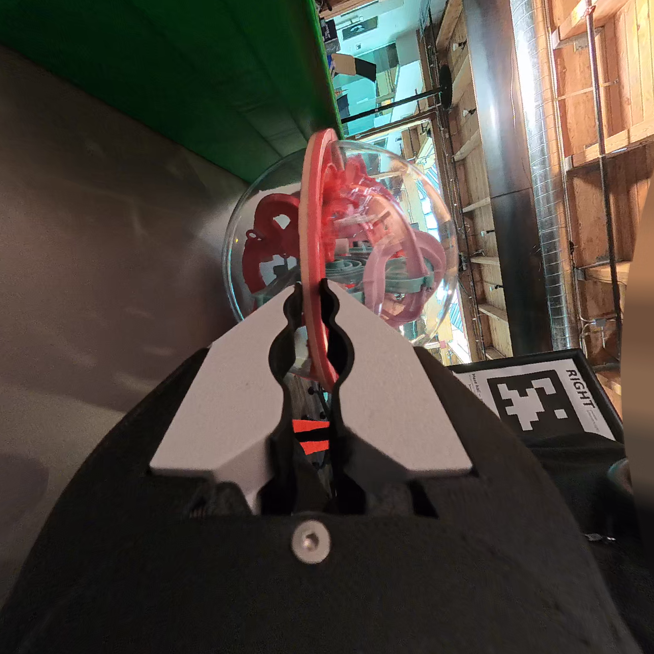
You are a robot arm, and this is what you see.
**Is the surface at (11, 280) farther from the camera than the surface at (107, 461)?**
Yes

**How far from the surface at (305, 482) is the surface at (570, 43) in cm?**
Around 506.1cm

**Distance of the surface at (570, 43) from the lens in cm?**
Around 338.7cm

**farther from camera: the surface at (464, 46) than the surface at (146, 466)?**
Yes

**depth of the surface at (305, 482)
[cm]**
Around 31.4cm

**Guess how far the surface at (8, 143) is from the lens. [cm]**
Around 9.8cm

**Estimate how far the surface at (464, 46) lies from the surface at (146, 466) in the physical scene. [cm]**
Around 682.8cm

